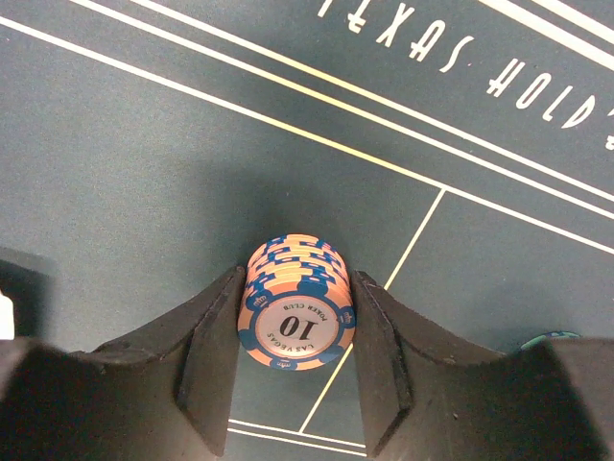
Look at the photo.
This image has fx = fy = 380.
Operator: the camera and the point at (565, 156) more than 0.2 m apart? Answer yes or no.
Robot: No
